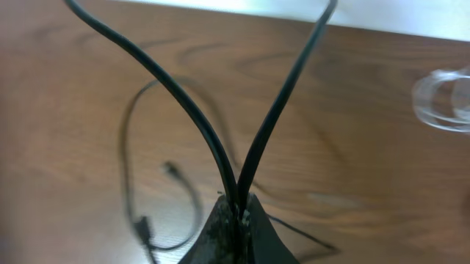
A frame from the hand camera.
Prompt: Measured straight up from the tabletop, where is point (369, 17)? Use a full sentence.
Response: Point (369, 17) is 3.8 cm above the tabletop.

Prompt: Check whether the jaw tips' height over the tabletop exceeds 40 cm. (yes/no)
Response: No.

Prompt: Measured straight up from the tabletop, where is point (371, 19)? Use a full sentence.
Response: Measured up from the tabletop, point (371, 19) is at 3.4 cm.

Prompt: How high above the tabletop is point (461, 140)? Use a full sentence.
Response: Measured up from the tabletop, point (461, 140) is at 0.0 cm.

